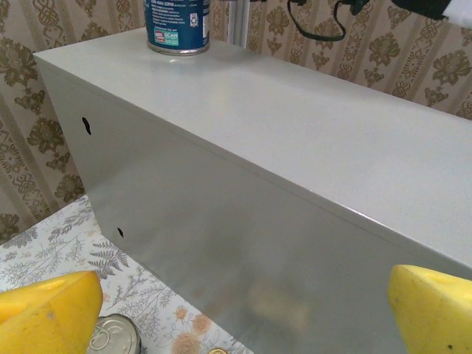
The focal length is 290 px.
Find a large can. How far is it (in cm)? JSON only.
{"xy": [178, 23], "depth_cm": 33.9}
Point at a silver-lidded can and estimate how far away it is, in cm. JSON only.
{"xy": [115, 335], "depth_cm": 34.1}
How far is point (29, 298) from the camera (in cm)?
7.4
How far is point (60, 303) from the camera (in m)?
0.076
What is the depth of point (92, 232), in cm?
56.9
